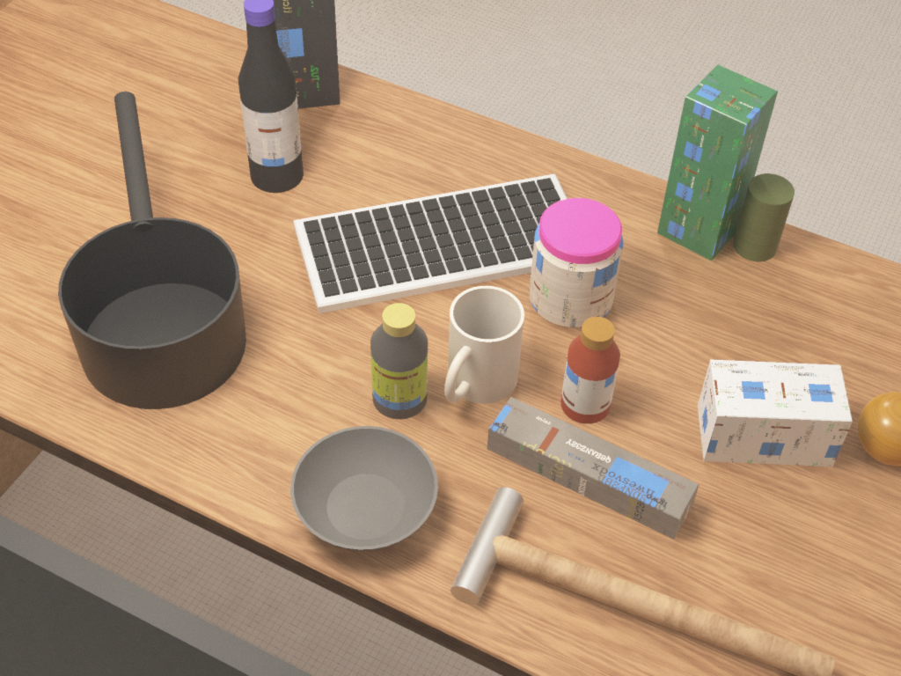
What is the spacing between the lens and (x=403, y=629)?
6.343ft

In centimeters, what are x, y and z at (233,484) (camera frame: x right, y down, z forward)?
(-20.1, 13.6, 119.2)

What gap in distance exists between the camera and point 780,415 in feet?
3.829

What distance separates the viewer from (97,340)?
1176 millimetres

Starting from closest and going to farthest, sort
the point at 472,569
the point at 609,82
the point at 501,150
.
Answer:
1. the point at 472,569
2. the point at 501,150
3. the point at 609,82

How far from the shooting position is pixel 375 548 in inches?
43.68

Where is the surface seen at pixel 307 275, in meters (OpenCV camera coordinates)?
(-0.152, -0.067, 1.364)

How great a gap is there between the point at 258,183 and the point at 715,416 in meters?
0.584

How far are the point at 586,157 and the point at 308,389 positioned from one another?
0.457 metres

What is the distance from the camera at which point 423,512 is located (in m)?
1.145

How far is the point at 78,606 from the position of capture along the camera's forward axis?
932 millimetres

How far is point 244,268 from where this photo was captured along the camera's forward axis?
4.489 feet

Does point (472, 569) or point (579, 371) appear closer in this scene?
point (472, 569)

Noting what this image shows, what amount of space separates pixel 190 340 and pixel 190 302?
0.153 m

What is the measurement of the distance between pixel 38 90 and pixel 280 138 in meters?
0.363

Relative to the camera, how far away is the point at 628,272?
4.519ft
